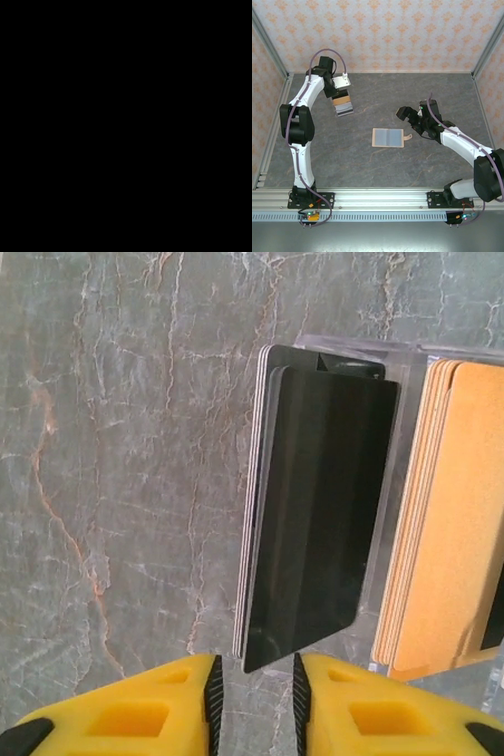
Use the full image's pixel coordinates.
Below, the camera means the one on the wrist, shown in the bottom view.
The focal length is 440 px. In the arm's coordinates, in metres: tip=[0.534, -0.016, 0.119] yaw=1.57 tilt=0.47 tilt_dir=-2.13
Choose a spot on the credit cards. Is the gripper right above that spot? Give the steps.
Credit cards: pixel (318, 521)
Spot straight below the gripper: (311, 600)
Error right in the image ≈ 0.002 m
Error up in the image ≈ 0.024 m
Image right, in the arm's axes = (cos(yaw), sin(yaw)) = (cos(1.57), sin(1.57)) = (0.001, 1.000)
Image up, in the arm's axes = (-sin(yaw), cos(yaw)) = (-1.000, 0.001)
Move = error right × image right + error up × image up = 0.002 × (0.001, 1.000) + 0.024 × (-1.000, 0.001) = (-0.024, 0.002) m
Target = tip + move = (0.534, -0.016) + (-0.024, 0.002) = (0.510, -0.014) m
Length of the move = √((-0.024)² + 0.002²) = 0.024 m
Lined up (within 0.02 m)? 0.024 ≥ 0.02, so no
